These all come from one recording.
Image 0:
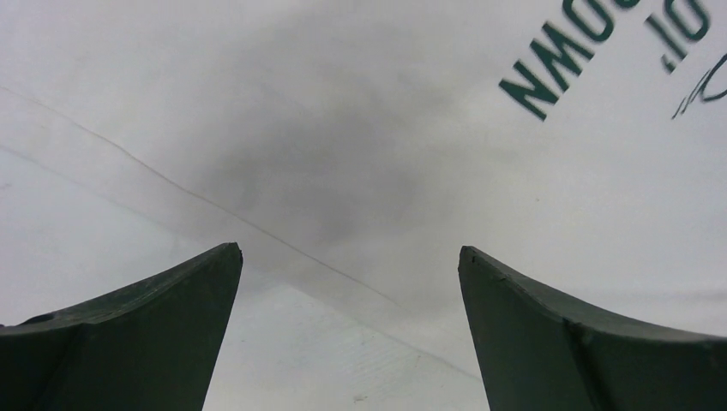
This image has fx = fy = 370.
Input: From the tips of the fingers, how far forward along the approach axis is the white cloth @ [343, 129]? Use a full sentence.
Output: Along where the gripper points, the separation between its tips and the white cloth @ [343, 129] is 5.6 centimeters.
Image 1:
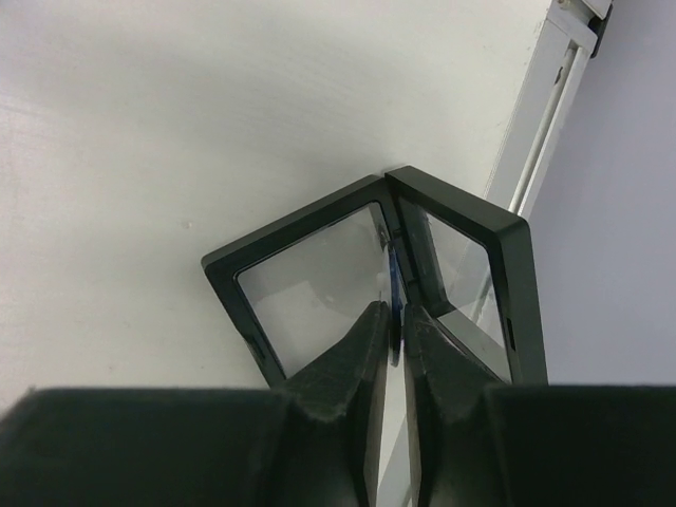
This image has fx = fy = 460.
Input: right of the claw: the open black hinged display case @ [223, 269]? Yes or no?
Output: No.
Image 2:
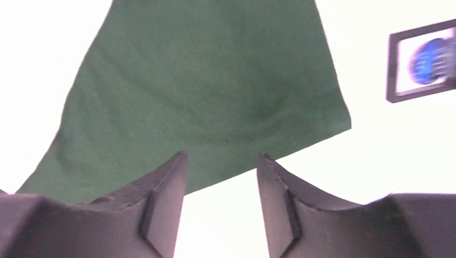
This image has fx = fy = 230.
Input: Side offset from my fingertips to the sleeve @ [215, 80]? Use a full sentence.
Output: Taken left-right from the claw, the sleeve @ [215, 80] is located 0.7 centimeters to the left.
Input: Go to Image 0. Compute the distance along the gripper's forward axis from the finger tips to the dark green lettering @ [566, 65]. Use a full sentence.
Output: The remaining forward travel before the fingers are even with the dark green lettering @ [566, 65] is 8.0 centimeters.
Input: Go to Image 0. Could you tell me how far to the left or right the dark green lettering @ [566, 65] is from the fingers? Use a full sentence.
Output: The lateral offset of the dark green lettering @ [566, 65] from the gripper fingertips is 10.0 centimeters to the right.
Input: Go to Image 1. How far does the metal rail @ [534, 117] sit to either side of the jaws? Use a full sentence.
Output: The left/right displacement of the metal rail @ [534, 117] relative to the tool tip is 7.2 centimeters to the right.
